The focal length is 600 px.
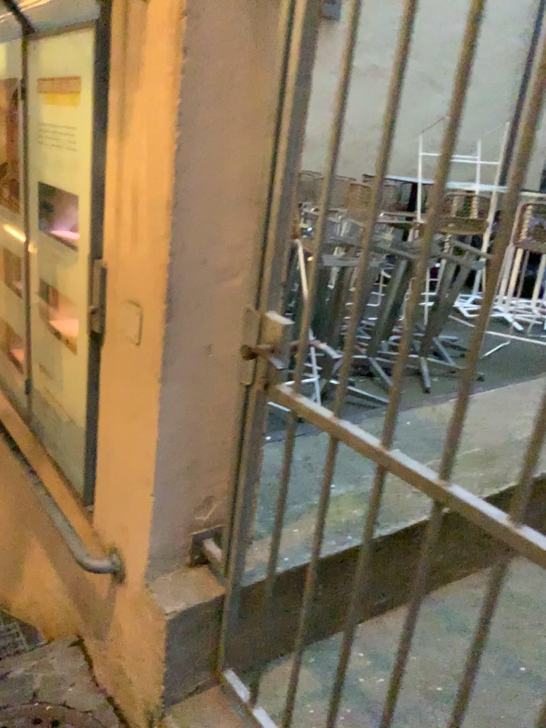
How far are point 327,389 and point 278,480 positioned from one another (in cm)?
153

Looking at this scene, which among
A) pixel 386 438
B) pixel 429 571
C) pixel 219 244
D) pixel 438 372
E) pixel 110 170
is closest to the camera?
pixel 219 244

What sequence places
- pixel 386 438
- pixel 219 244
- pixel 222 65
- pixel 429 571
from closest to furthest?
pixel 222 65
pixel 219 244
pixel 386 438
pixel 429 571

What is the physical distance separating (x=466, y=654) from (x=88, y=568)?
3.83ft

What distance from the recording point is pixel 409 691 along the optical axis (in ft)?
5.51

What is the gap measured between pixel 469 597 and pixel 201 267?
1.55m

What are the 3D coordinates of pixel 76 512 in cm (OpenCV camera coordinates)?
(-58, 47, 181)

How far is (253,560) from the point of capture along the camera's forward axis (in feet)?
5.38

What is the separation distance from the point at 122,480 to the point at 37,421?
2.46 ft

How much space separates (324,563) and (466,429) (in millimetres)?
965

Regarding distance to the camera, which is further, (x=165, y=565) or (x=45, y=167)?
(x=45, y=167)

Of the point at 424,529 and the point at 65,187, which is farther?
the point at 424,529

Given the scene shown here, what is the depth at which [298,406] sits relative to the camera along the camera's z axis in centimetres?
122

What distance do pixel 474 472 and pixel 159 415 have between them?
137 centimetres

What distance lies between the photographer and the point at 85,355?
1671 millimetres

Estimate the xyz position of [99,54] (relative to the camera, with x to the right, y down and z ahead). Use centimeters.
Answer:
(-41, -71, 143)

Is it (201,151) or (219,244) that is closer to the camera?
(201,151)

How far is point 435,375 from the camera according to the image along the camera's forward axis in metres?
3.39

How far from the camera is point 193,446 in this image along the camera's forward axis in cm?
151

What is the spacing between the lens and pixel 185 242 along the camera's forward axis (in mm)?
1307

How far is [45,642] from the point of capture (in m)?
2.21

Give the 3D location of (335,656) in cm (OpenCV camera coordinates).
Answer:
(19, 88, 176)

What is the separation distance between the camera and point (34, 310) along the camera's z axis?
2049 mm
